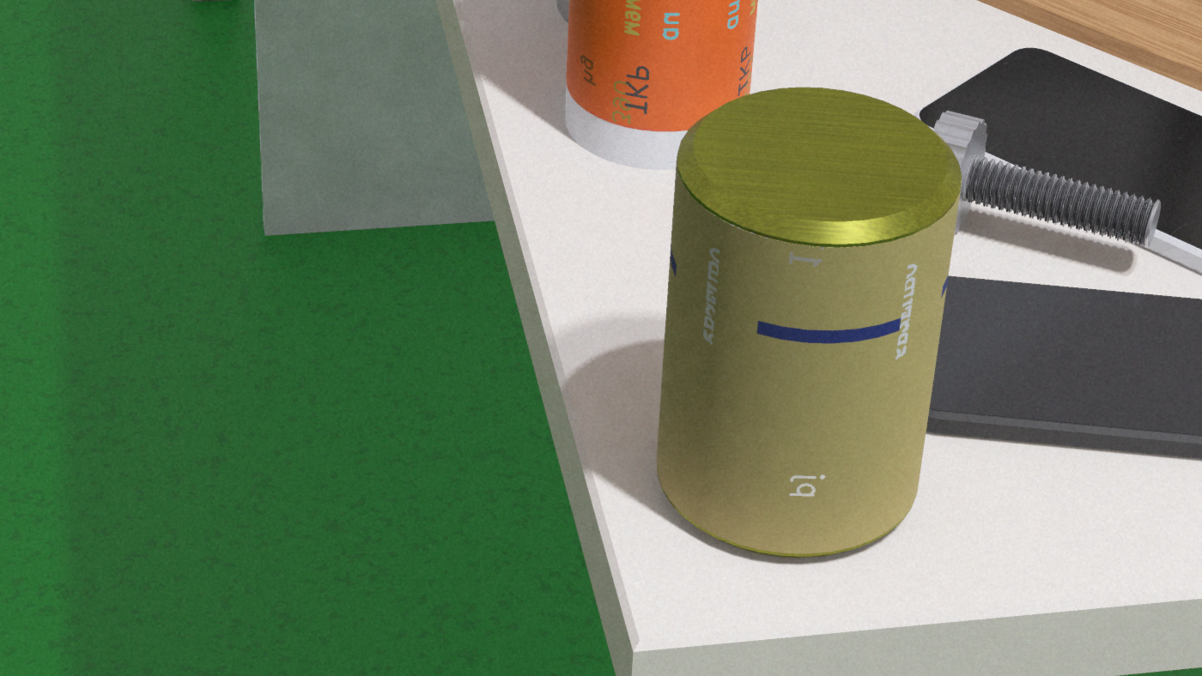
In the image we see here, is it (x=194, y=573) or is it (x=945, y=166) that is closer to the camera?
(x=945, y=166)

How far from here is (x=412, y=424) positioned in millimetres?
2214

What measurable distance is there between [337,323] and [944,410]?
1.60m

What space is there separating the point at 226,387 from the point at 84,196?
13.22 inches

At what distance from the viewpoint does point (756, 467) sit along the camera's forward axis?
69.4 centimetres

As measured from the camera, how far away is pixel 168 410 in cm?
221.6

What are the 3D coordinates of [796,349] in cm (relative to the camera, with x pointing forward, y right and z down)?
(67.0, 5.0, 0.3)

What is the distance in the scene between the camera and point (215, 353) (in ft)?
7.50

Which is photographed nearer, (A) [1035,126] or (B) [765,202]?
(B) [765,202]

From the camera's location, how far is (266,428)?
7.222ft

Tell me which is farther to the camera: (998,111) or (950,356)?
(998,111)

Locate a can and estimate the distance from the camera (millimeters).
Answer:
(804, 318), 664 millimeters

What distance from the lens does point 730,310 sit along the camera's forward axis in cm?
67.1

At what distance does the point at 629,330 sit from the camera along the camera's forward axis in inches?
31.44

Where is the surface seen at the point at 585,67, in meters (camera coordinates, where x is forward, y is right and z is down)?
(0.865, -0.005, -0.090)

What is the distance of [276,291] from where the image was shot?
2.36 m

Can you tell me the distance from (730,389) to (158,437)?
5.106ft

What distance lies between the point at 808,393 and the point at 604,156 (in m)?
0.22
